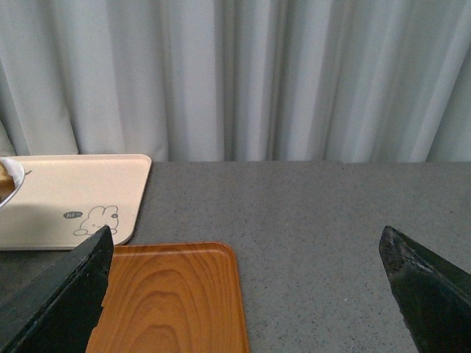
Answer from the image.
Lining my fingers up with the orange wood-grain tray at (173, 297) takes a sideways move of 58 millimeters left.
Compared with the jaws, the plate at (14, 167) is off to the left.
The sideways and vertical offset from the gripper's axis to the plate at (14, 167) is 267 millimeters left and 147 millimeters down.
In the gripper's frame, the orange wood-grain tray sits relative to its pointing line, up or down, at 281 millimeters down.
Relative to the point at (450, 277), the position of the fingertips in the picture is higher.
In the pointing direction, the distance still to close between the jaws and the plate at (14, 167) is 281 millimeters.
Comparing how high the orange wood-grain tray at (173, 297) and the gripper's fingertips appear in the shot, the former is lower.
